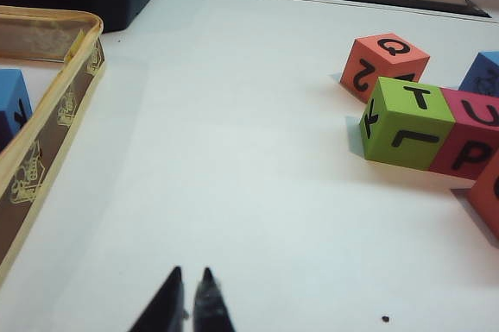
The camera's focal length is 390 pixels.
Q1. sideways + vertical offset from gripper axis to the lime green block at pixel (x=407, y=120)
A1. Right: 13.9 centimetres, down: 5.8 centimetres

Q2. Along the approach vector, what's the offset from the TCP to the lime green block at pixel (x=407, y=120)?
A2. 19.3 centimetres

